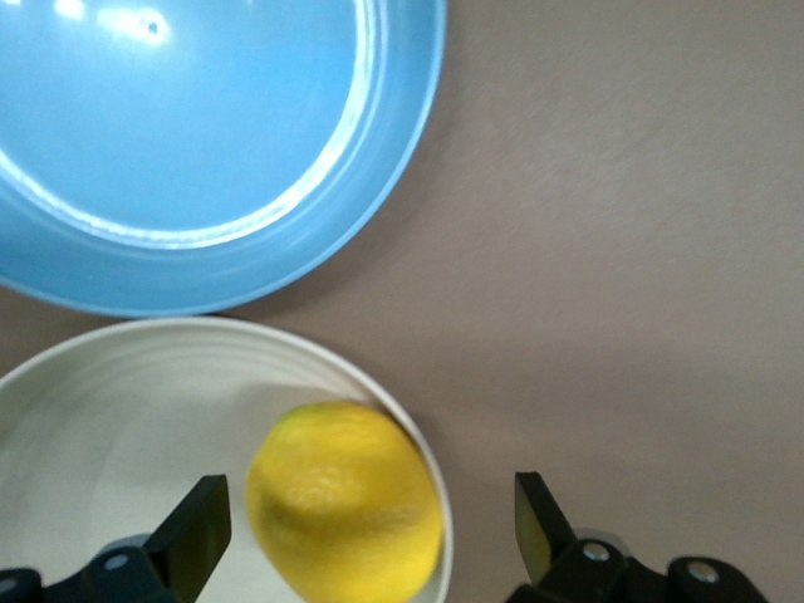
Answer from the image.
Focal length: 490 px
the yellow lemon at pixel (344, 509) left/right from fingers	Left 10 mm.
